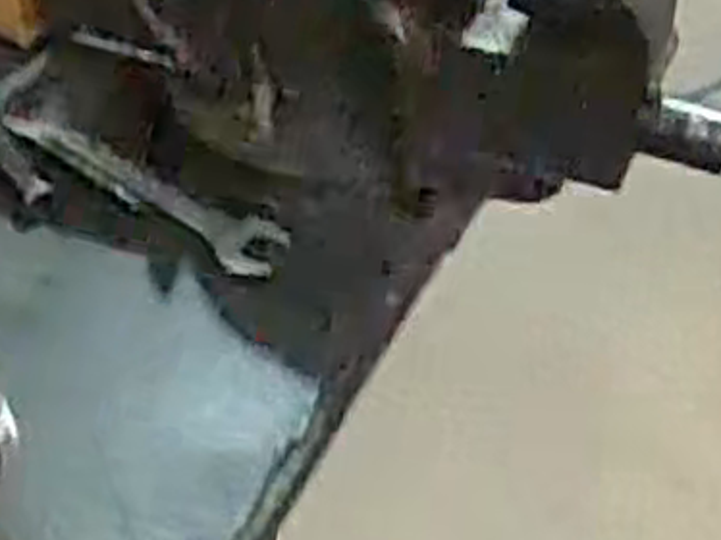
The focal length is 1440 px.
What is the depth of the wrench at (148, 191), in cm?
67.6
